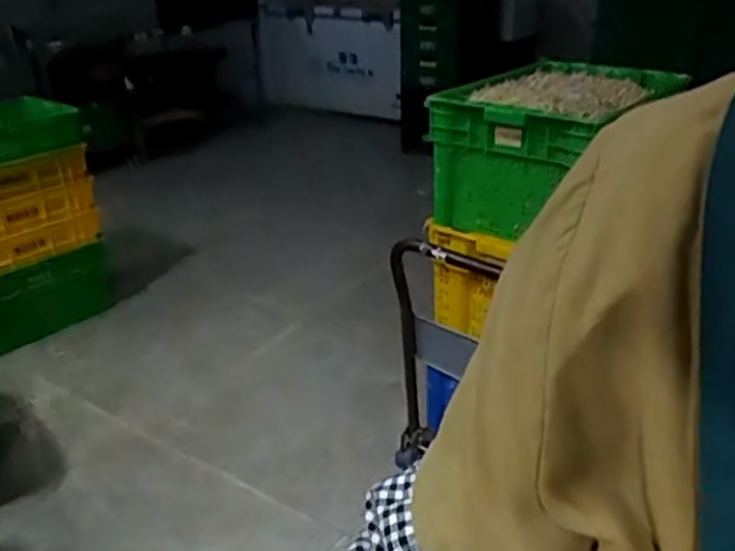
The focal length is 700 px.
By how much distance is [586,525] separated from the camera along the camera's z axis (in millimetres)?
225

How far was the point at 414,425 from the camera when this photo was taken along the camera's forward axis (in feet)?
6.491

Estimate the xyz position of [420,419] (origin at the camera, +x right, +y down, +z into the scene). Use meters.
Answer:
(0.150, 0.408, 1.998)

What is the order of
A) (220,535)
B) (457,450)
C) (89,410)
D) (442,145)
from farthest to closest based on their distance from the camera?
(89,410) → (220,535) → (442,145) → (457,450)

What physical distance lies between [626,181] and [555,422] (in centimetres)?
7.9

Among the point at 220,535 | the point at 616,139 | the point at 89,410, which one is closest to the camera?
the point at 616,139

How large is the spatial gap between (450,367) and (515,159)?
0.557 metres

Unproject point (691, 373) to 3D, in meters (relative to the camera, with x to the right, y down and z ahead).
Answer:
(0.092, 0.028, 0.200)

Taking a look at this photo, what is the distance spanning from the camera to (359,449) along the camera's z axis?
1.984m

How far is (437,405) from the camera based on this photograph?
1867mm

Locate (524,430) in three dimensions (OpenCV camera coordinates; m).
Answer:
(0.053, 0.052, 0.237)

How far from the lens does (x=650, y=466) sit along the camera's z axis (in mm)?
214

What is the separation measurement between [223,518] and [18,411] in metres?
1.131

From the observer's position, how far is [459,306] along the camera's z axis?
1741 millimetres

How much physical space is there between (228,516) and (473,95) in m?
1.273

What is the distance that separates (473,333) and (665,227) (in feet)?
4.870

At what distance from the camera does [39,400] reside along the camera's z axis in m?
2.680

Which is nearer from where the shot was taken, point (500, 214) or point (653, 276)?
point (653, 276)

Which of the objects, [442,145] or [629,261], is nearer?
[629,261]

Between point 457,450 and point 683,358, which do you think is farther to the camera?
point 457,450

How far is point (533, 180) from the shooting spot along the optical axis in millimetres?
1603

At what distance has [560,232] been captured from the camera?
23.6 cm

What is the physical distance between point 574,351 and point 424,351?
1595 millimetres
